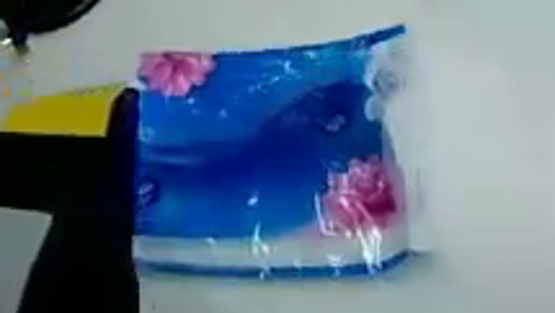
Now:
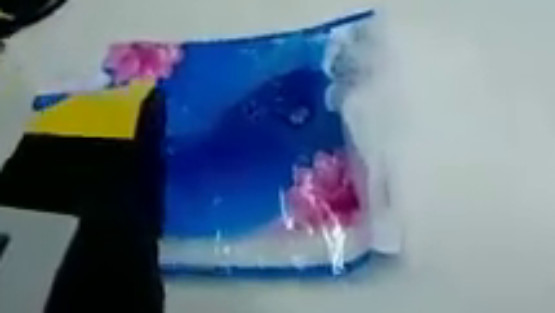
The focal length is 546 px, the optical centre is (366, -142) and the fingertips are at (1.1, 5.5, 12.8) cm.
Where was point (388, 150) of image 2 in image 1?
[420, 158]
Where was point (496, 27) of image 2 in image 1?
[522, 44]
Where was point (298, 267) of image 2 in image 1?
[334, 267]
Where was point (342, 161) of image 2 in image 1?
[376, 167]
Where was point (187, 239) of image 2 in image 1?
[222, 239]
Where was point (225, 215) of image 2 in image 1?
[261, 217]
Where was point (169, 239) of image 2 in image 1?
[201, 239]
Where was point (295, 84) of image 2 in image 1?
[336, 95]
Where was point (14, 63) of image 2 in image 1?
[40, 67]
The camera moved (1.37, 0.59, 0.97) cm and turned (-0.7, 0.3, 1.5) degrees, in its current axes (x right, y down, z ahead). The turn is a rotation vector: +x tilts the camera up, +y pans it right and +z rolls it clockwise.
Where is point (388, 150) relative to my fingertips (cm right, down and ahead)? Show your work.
In image 1: (420, 158)
Lens distortion: too large to triangulate
Estimated depth: about 17.0 cm
Right of the camera: about 0.7 cm
Down from the camera: about 10.1 cm
Offset = (right, down, depth) - fingertips = (0.7, 10.1, 17.0) - (1.1, 5.5, 12.8) = (-0.4, 4.6, 4.2) cm
If I closed now, would that point be between the fingertips? no
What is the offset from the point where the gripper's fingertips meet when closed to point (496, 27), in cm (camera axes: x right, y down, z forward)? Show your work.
In image 1: (522, 44)
Lens distortion: too large to triangulate
Estimated depth: about 20.2 cm
Right of the camera: about 5.1 cm
Down from the camera: about 6.6 cm
Offset = (right, down, depth) - fingertips = (5.1, 6.6, 20.2) - (1.1, 5.5, 12.8) = (4.0, 1.1, 7.4) cm
If I closed now, would that point be between the fingertips? no
